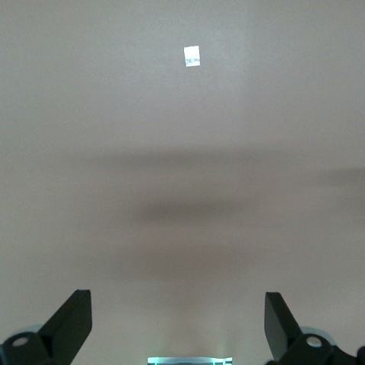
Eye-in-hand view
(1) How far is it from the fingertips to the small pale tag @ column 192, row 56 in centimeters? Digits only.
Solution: 41.8
